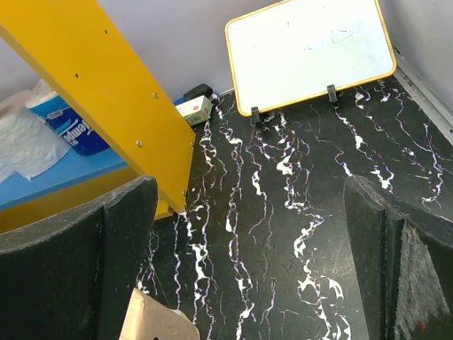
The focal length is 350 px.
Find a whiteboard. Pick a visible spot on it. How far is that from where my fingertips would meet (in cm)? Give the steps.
Where the fingertips would meet: at (249, 182), depth ≈ 14.9 cm
Whiteboard: at (322, 37), depth ≈ 64.6 cm
Ahead = object depth - fingertip depth = 64.6 - 14.9 = 49.7 cm
Right of the fingertips ≈ 10.8 cm
Down from the fingertips ≈ -21.1 cm
Total distance = sqrt(ahead^2 + right^2 + down^2) = sqrt(49.7^2 + 10.8^2 + (-21.1)^2) = 55.1 cm
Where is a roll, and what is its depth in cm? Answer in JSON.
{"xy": [18, 137], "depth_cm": 53.3}
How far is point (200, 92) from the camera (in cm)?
78.5
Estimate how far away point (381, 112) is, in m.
0.575
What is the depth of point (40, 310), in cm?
6.9
